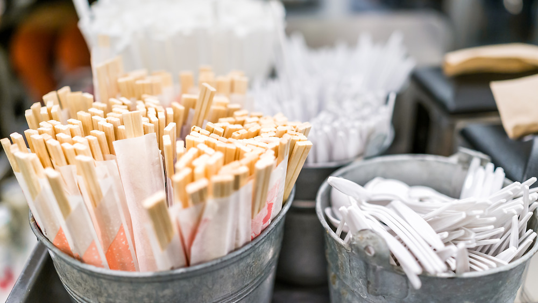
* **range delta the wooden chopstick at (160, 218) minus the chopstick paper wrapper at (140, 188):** -5.4 centimeters.
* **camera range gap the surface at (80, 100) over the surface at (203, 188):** 11.0 centimeters.
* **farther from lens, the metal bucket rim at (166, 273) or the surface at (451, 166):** The surface at (451, 166).
